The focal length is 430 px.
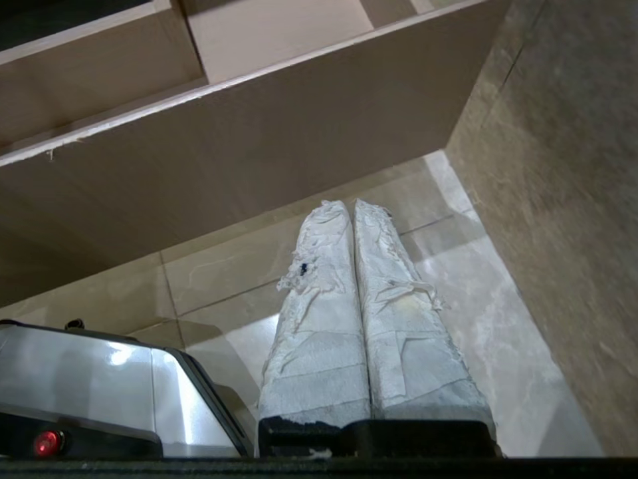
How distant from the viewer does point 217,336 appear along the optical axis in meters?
0.700

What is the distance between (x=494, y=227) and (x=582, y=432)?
326 mm

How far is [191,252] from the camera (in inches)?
29.89

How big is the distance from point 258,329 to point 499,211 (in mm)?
431

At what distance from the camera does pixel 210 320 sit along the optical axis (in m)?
0.710

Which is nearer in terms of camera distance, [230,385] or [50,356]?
[50,356]

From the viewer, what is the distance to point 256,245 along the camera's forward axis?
748 mm

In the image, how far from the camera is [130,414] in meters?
0.446

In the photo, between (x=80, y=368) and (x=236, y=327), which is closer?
(x=80, y=368)

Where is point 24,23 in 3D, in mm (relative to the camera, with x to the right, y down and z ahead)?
(-446, -327, 640)

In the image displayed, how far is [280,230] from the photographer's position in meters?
0.753

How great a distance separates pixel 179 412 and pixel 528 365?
0.512m

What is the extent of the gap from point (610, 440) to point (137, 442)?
598 mm

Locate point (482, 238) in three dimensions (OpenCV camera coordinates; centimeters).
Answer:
(27.7, -0.1, 72.7)

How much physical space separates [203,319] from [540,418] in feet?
1.778

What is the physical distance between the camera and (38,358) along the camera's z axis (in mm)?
470

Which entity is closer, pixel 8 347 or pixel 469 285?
pixel 8 347

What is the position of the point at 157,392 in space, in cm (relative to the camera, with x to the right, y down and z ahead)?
(-17.3, 16.3, 45.5)

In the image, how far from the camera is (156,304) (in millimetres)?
728

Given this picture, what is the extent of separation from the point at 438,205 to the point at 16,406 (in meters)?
0.656

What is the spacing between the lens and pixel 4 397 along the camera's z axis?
1.508 ft
